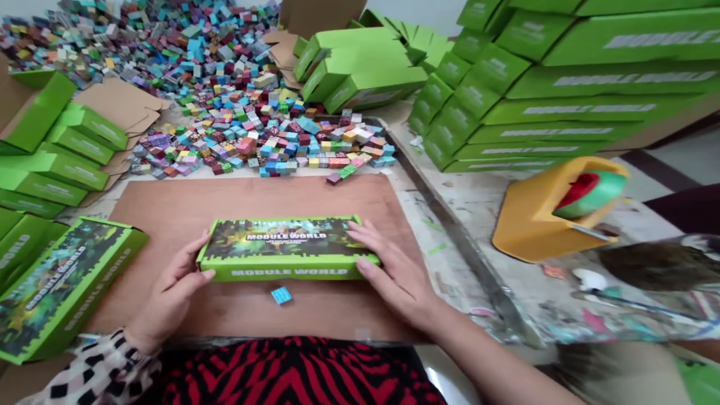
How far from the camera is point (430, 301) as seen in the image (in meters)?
0.286

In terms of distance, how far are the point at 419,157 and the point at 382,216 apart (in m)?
0.215

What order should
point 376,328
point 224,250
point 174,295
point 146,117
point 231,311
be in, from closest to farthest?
point 174,295 < point 224,250 < point 231,311 < point 376,328 < point 146,117

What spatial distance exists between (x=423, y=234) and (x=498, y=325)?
0.525 ft

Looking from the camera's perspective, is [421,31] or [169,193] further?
[421,31]

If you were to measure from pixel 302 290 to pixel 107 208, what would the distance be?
41.2 centimetres

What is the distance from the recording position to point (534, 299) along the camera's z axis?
0.427 metres

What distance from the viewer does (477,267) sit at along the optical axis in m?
0.410

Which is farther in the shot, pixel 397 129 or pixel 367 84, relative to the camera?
pixel 397 129

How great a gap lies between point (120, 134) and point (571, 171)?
79.0 cm

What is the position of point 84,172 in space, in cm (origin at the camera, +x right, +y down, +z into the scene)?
(-47.8, -6.9, 25.3)

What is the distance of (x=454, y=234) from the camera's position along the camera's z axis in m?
0.433

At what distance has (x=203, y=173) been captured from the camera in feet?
1.312

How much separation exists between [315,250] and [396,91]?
0.525m

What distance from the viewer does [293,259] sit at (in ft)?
0.877

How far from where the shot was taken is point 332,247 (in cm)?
29.8

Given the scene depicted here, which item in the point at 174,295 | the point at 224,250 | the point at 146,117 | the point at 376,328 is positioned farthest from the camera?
the point at 146,117

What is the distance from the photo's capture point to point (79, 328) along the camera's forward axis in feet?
0.644

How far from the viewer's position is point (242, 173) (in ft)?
1.358

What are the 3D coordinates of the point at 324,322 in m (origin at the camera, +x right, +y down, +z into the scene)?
(-0.048, 0.205, 0.313)

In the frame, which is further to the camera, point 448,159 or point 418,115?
point 418,115

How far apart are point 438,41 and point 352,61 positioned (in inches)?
13.19

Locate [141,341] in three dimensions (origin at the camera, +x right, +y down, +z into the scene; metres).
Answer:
(-0.204, 0.186, 0.171)
